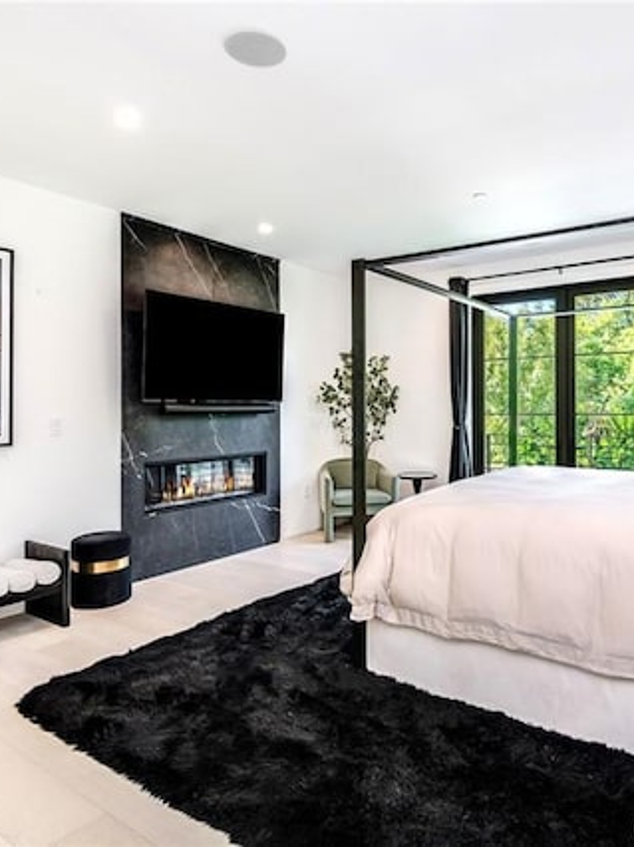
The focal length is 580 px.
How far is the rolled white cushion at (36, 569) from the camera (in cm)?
332.2
